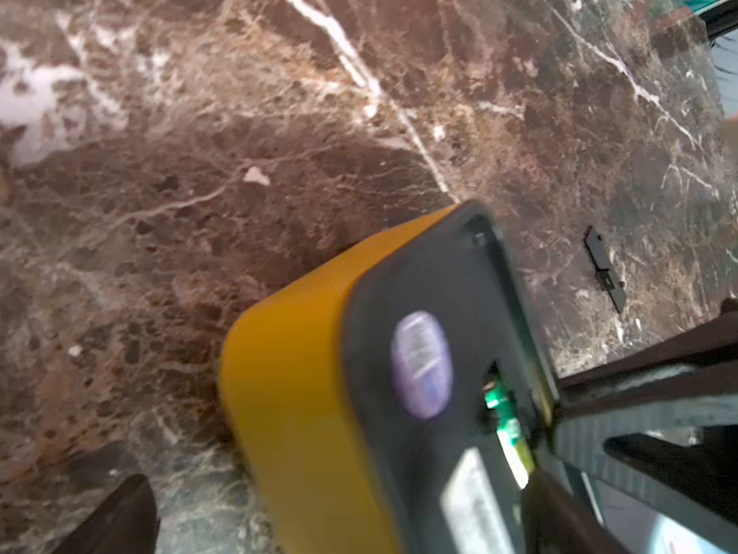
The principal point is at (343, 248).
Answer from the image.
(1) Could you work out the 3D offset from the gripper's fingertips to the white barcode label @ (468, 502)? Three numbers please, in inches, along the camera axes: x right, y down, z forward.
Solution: (1.3, 0.4, 0.7)
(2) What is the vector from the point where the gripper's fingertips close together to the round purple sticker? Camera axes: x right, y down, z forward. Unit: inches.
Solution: (0.8, -1.0, 0.7)
